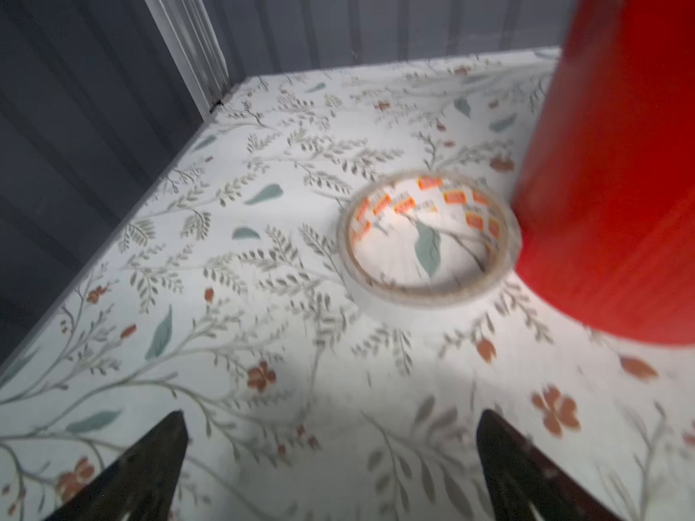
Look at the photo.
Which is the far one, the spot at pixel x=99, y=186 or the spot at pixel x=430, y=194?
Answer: Probably the spot at pixel x=99, y=186.
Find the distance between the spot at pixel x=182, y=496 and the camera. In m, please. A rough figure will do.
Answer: I'd say 0.12 m.
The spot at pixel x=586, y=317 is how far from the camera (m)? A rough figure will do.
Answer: Around 0.14 m.
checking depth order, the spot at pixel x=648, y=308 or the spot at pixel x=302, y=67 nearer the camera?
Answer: Closer: the spot at pixel x=648, y=308
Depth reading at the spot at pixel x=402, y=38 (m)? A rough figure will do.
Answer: The depth is 0.35 m.
